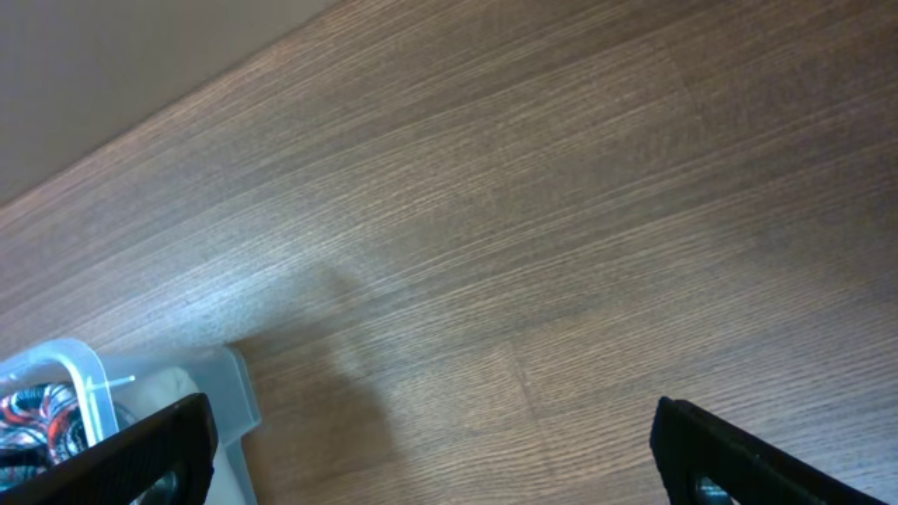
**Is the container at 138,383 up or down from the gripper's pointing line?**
down

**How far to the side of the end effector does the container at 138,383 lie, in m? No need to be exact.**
left: 0.17

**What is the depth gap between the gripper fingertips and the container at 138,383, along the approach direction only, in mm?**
127

